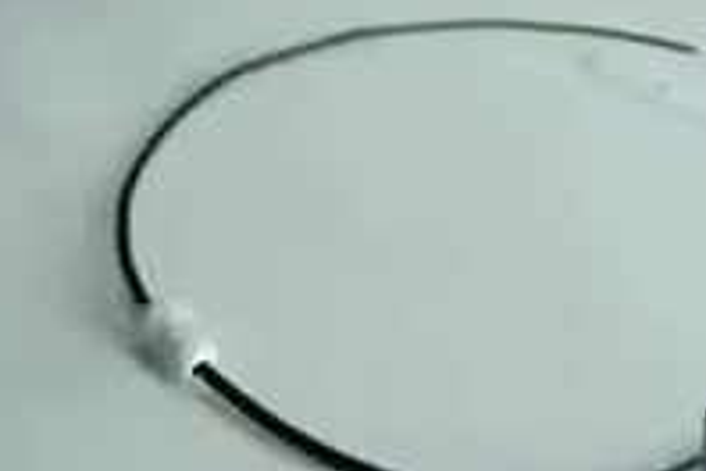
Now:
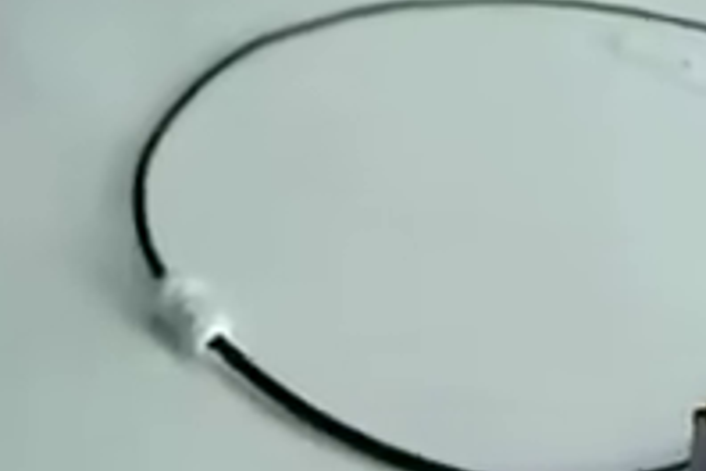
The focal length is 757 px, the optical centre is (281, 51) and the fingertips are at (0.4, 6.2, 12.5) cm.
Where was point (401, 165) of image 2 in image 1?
[380, 191]
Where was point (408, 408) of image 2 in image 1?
[388, 431]
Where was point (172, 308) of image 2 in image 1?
[158, 336]
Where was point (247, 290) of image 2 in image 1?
[232, 314]
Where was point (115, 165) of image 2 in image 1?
[98, 195]
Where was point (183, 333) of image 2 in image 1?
[170, 360]
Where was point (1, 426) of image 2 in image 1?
out of view
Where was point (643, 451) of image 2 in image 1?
[620, 464]
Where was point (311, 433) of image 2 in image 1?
[298, 456]
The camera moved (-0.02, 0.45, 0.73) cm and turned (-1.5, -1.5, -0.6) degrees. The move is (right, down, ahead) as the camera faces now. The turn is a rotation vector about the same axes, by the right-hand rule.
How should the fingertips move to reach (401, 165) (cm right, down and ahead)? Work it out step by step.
Match in image 1: (380, 191)
Lens distortion: small
Corrected for the turn = (380, 191) rotated by (1.5, 1.5, 0.6) degrees = (398, 172)
Parallax in y = 172 - 165 = 7 px, too small to triangulate
Depth: about 37.4 cm
Right of the camera: about 6.0 cm
Down from the camera: about 5.8 cm
From the fingertips = (right, down, depth) - fingertips = (6.0, 5.8, 37.4) - (0.4, 6.2, 12.5) = (5.6, -0.4, 24.9) cm
Between the fingers? no
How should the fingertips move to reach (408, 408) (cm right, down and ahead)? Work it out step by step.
Match in image 1: (388, 431)
Lens distortion: too large to triangulate
Depth: about 23.5 cm
Right of the camera: about 4.3 cm
Down from the camera: about 12.2 cm
From the fingertips = (right, down, depth) - fingertips = (4.3, 12.2, 23.5) - (0.4, 6.2, 12.5) = (3.9, 6.0, 11.0) cm
Between the fingers? no
